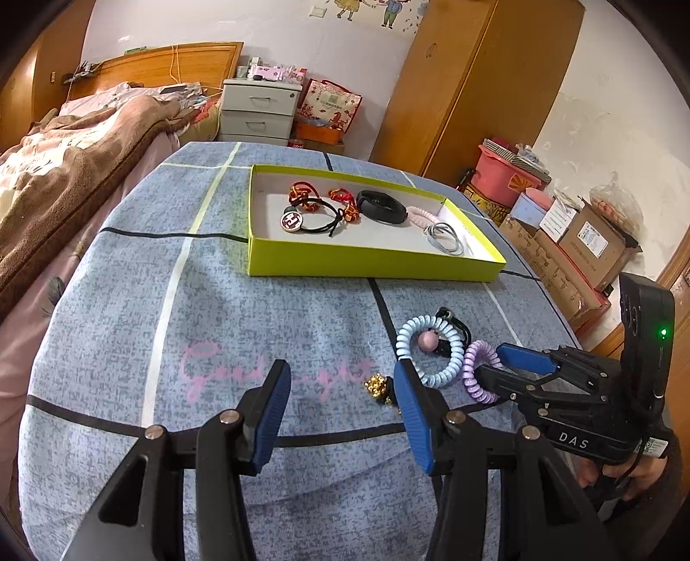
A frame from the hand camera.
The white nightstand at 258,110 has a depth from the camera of 1.023 meters.
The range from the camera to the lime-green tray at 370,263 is 0.208 meters.
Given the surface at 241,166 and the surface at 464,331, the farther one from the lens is the surface at 241,166.
